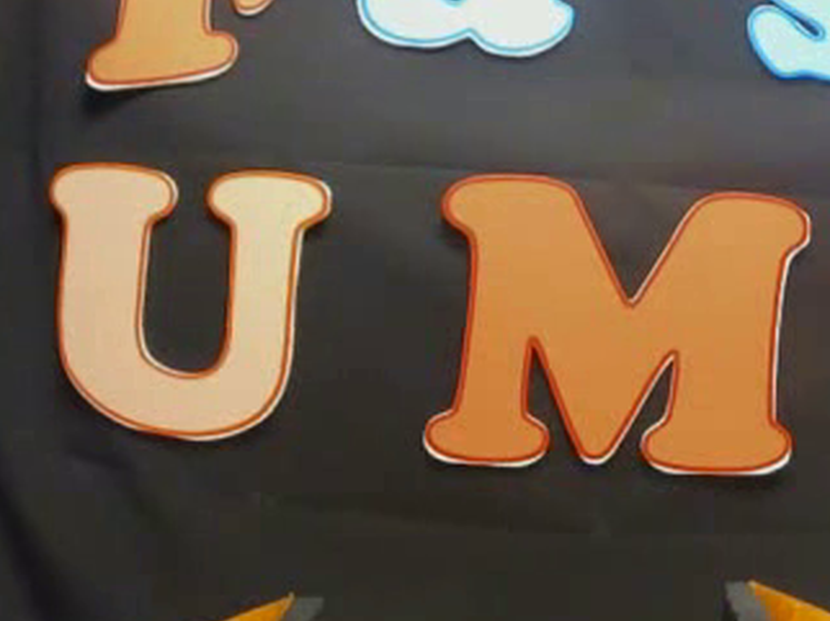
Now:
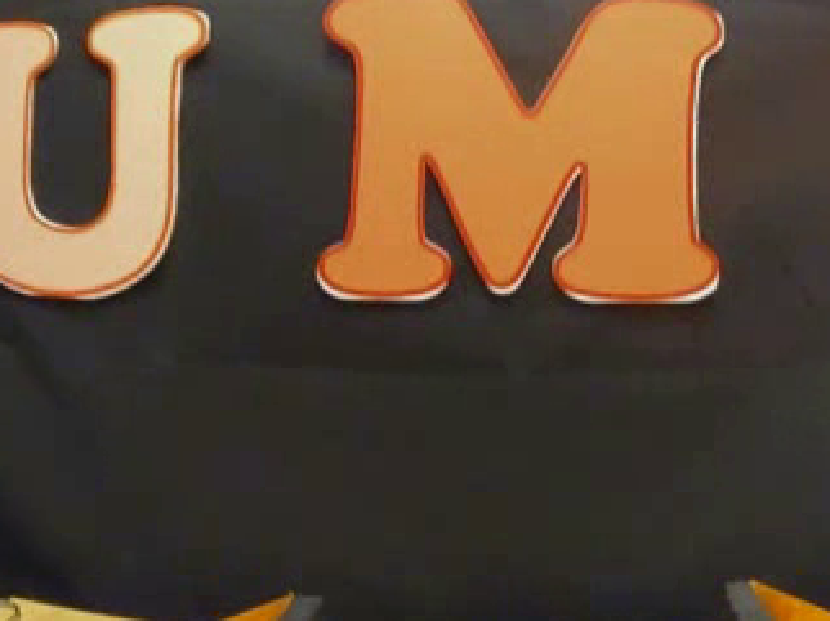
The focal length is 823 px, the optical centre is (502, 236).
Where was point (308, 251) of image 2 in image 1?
[416, 417]
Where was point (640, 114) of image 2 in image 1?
[730, 307]
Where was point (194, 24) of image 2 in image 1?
[315, 194]
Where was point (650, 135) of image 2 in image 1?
[738, 326]
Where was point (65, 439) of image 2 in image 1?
[157, 561]
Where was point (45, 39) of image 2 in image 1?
[163, 188]
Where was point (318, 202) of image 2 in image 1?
[427, 371]
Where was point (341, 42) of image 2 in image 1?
[458, 226]
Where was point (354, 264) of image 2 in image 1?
[459, 431]
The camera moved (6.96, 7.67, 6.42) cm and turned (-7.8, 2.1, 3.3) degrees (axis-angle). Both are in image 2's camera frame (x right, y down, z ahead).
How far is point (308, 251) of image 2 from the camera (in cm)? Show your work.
In image 1: (416, 417)
Lens distortion: too large to triangulate
Depth ≈ 72.2 cm
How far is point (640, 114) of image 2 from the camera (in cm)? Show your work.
In image 1: (730, 307)
Lens distortion: too large to triangulate
Depth ≈ 70.6 cm
